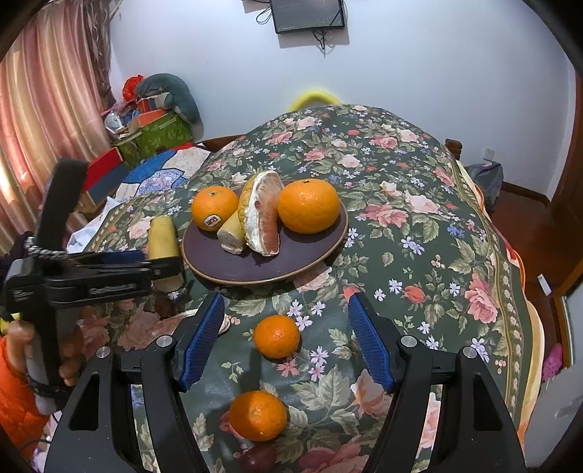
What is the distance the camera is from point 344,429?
0.107m

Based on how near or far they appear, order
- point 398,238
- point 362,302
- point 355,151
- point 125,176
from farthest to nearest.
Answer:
point 125,176
point 355,151
point 398,238
point 362,302

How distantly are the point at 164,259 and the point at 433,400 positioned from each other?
10.22 inches

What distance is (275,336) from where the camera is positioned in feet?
0.477

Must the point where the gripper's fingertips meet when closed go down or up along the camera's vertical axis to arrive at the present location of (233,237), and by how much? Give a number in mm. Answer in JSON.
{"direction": "up", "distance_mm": 41}

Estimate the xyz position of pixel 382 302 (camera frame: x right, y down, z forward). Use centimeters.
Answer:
(8.4, 5.3, 17.7)

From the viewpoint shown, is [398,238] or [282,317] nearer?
[282,317]

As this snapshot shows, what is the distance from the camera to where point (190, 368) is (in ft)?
0.221

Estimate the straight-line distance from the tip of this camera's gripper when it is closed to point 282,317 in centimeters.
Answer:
3.6

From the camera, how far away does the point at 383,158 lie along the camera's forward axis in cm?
39.1

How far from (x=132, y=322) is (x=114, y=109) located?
2.000m

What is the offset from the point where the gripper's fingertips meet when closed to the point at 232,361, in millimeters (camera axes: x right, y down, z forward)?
(-42, 58, 28)

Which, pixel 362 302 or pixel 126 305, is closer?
pixel 362 302

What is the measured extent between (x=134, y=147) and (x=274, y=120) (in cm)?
127.6

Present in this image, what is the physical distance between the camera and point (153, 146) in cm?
123.3

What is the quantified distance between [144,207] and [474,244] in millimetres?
482

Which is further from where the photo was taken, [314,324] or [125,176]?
[125,176]

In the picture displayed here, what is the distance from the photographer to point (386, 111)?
526 millimetres

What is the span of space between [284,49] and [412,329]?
4.869 feet

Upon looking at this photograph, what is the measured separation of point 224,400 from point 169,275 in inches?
4.67

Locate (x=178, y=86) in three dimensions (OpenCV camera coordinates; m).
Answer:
(-0.749, -1.092, 1.181)

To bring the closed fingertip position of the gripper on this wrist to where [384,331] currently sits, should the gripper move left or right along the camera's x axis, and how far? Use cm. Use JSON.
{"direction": "right", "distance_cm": 4.0}

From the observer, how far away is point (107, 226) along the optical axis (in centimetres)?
36.7

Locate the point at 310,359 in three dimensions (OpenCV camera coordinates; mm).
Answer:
(19, 88, 151)

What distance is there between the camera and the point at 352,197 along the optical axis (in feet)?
0.962

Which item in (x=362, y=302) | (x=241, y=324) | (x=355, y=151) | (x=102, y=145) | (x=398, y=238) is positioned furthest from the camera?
(x=102, y=145)

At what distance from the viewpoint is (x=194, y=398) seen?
0.431 feet
